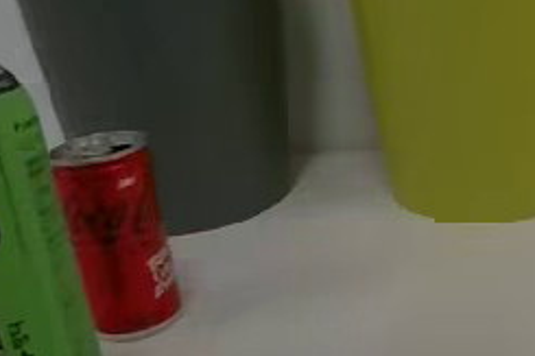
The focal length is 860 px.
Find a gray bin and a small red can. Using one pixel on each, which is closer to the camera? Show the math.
Gray bin: pixel (180, 20), depth ≈ 54.9 cm
Small red can: pixel (108, 195), depth ≈ 43.7 cm
Compare the depths: 43.7 < 54.9
Closer to the camera: small red can
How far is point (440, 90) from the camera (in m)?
0.530
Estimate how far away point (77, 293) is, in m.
0.350
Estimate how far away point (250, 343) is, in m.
0.450
